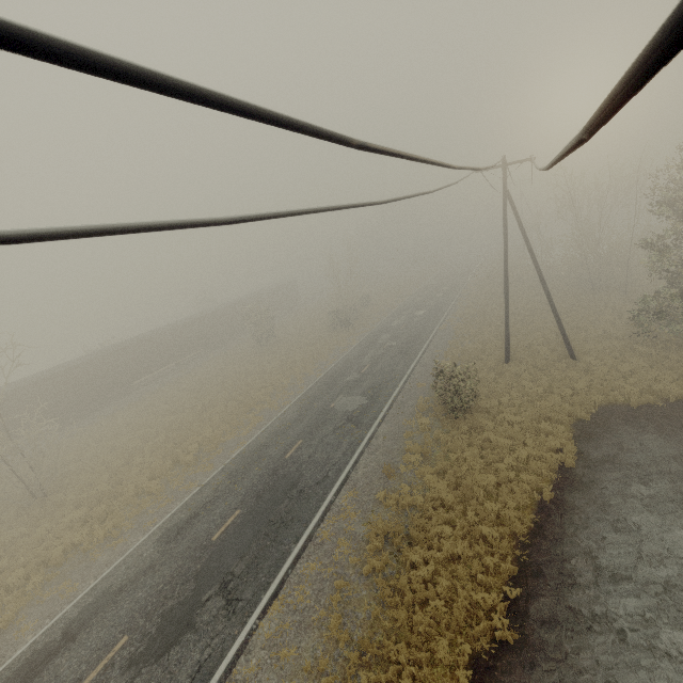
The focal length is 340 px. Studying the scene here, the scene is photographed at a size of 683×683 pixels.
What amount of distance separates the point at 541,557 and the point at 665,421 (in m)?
9.32

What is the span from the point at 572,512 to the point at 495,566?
3.48 m

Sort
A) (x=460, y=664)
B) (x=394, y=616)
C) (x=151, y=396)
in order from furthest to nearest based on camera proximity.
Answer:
(x=151, y=396) > (x=394, y=616) > (x=460, y=664)

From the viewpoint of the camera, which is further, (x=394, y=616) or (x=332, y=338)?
(x=332, y=338)

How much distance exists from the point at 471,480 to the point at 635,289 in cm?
2776

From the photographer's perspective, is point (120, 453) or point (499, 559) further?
point (120, 453)

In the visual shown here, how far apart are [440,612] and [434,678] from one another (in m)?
1.38

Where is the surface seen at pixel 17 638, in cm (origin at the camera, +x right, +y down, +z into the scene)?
(-1111, 1019, 1171)

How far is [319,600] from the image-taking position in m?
10.5

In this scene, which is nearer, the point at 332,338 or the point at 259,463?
the point at 259,463

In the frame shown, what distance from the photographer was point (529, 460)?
14133 millimetres

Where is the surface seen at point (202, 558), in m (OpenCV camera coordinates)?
(-5.20, 8.11, 12.76)

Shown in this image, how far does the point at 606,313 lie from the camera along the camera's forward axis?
86.4 feet

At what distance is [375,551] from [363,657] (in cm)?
314

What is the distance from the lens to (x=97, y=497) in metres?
18.5

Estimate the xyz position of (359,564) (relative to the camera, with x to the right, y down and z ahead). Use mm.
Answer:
(585, 7386, 11336)

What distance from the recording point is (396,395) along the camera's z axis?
71.1ft

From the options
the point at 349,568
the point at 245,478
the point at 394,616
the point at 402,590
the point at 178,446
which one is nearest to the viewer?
the point at 394,616

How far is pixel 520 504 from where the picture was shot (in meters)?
12.1

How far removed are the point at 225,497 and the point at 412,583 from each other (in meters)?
9.22
